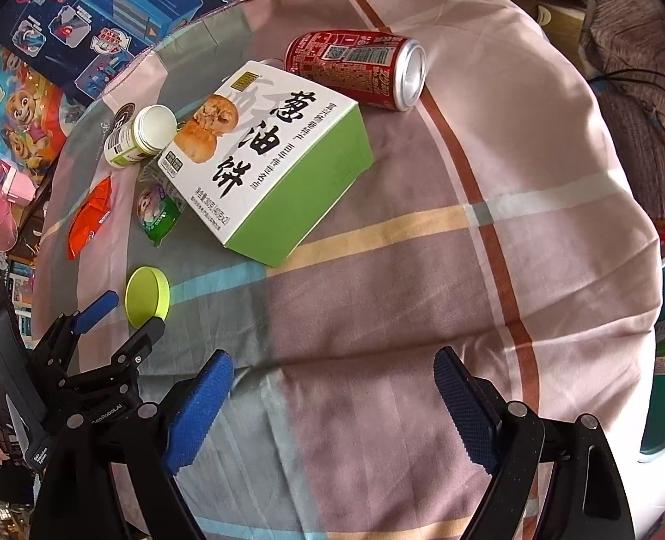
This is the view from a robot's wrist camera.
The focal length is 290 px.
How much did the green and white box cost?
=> Can't tell from the photo
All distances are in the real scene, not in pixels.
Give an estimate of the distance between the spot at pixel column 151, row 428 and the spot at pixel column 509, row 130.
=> Approximately 0.240 m.
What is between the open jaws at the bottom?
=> Only the cloth, nothing held
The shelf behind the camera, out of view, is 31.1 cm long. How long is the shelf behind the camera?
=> The shelf is 31.1 cm long.
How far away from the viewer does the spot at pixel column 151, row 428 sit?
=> Approximately 0.059 m.
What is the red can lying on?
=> The checked cloth
